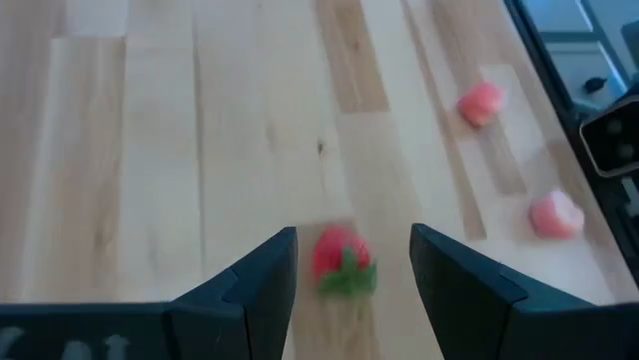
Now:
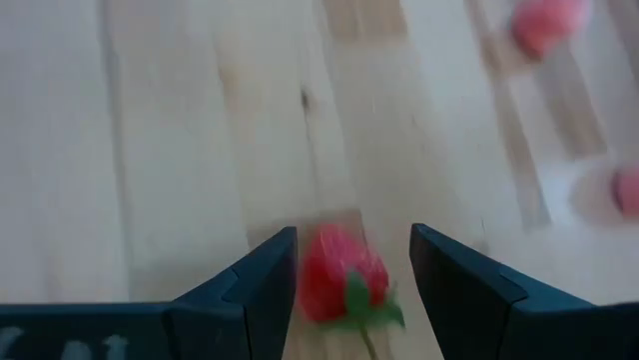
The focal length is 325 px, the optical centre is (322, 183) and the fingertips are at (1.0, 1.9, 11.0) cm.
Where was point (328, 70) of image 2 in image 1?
[336, 129]
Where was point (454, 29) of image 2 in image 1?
[420, 108]
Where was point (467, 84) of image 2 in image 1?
[429, 144]
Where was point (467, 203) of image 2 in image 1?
[428, 219]
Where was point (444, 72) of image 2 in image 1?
[413, 135]
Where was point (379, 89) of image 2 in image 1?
[370, 142]
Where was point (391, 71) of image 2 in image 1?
[378, 131]
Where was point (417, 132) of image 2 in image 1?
[395, 171]
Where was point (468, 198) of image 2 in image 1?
[429, 216]
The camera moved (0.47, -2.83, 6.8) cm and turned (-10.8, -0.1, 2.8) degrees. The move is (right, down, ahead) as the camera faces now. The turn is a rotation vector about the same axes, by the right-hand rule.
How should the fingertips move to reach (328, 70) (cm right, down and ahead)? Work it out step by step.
In image 1: (336, 129)
Lens distortion: small
Corrected for the turn = (336, 129) rotated by (10.8, 0.1, -2.8) degrees = (333, 63)
Parallax in y = 63 − 70 = -7 px, too small to triangulate
Depth ≈ 14.5 cm
Right of the camera = (x − centre x) × depth / focal length = (328 − 322) × 14.5 / 325 = 0.3 cm
Down from the camera = (y − centre y) × depth / focal length = (70 − 183) × 14.5 / 325 = -5.0 cm
Offset = (right, down, depth) − fingertips = (0.3, -5.0, 14.5) − (1.0, 1.9, 11.0) = (-0.7, -6.9, 3.5) cm
Between the fingers? no
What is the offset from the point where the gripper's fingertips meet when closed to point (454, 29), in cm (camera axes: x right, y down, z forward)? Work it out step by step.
In image 1: (420, 108)
Lens distortion: small, but there's too little parallax to triangulate reliably
Depth ≈ 15.9 cm
Right of the camera = (x − centre x) × depth / focal length = (454 − 322) × 15.9 / 325 = 6.5 cm
Down from the camera = (y − centre y) × depth / focal length = (29 − 183) × 15.9 / 325 = -7.5 cm
Offset = (right, down, depth) − fingertips = (6.5, -7.5, 15.9) − (1.0, 1.9, 11.0) = (5.5, -9.4, 4.9) cm
Between the fingers? no
